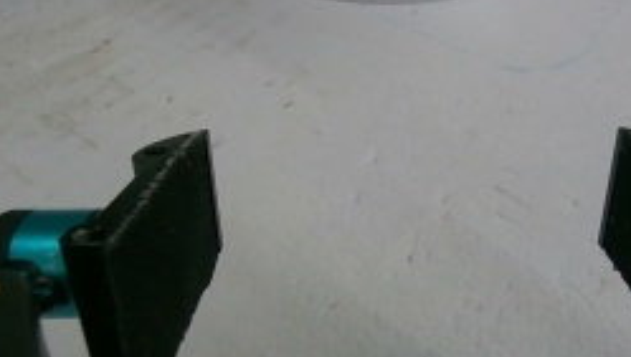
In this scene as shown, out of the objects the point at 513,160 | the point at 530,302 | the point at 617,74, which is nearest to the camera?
the point at 530,302

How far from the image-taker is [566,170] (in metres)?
0.188

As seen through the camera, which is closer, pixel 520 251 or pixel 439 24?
pixel 520 251

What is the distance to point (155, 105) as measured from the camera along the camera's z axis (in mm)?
211

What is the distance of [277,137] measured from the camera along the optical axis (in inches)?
7.85

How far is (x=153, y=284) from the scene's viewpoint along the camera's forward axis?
0.084 metres

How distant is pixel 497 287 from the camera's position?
15.6 cm

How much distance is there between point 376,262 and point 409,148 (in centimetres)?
5.1

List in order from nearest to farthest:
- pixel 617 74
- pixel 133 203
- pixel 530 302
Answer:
pixel 133 203 < pixel 530 302 < pixel 617 74

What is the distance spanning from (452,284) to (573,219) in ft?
0.167

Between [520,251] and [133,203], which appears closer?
[133,203]

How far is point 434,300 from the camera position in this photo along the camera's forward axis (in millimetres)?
154

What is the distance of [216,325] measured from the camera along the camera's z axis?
15.0 cm

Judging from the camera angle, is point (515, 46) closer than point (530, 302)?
No

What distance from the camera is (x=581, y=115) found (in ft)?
0.682

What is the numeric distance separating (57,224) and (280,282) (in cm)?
8.0

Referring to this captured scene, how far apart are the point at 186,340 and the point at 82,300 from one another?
7.8 centimetres

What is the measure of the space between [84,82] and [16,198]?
5.9 centimetres

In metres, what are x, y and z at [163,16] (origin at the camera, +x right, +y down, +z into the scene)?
(-0.066, -0.071, 0.251)

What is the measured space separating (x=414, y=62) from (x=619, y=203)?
0.142 meters

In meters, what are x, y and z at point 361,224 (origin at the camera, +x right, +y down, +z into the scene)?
(0.015, 0.014, 0.173)

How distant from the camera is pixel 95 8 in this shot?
0.254 m

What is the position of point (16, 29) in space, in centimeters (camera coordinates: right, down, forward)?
(-12.4, -6.2, 24.4)
